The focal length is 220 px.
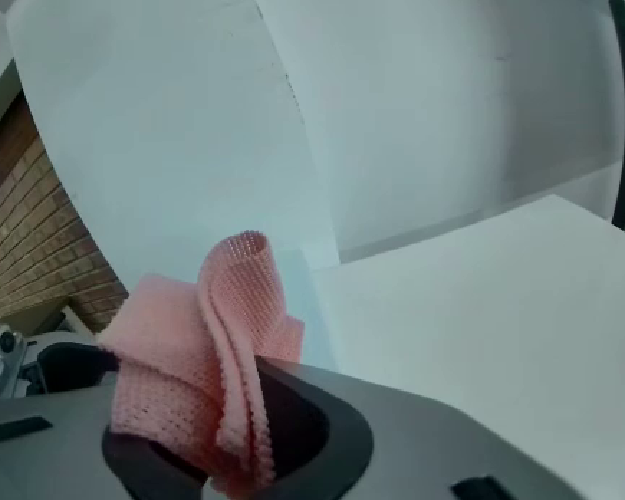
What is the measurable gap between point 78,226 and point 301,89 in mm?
721

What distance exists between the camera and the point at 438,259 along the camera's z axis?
1.068 feet

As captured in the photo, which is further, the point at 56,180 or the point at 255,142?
the point at 56,180

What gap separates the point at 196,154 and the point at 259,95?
108 millimetres

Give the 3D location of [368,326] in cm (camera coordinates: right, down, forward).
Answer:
(6.8, 8.9, 25.4)

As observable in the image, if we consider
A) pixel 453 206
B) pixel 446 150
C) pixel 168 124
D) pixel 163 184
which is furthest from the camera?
pixel 453 206

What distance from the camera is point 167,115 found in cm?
20.6

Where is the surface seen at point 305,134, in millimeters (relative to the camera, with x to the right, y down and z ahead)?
(-4, -139, 247)

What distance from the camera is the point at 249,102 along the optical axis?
0.718 feet

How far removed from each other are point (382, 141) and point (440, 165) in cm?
16.4

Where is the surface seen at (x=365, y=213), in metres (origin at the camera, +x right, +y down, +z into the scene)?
(0.127, -0.086, 0.523)

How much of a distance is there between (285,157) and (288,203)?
60 mm

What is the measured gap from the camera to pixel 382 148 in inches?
18.02

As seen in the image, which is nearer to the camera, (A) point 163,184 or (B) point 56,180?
(A) point 163,184

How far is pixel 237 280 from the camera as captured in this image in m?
0.093

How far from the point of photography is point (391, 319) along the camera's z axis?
25.7 centimetres

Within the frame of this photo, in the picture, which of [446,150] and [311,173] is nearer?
[311,173]

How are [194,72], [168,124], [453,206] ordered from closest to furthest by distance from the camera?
[194,72] → [168,124] → [453,206]

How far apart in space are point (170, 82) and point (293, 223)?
247mm

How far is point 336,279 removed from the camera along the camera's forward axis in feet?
1.059

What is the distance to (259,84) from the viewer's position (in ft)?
0.690

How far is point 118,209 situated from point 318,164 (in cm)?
39.2

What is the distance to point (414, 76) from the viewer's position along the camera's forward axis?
392mm
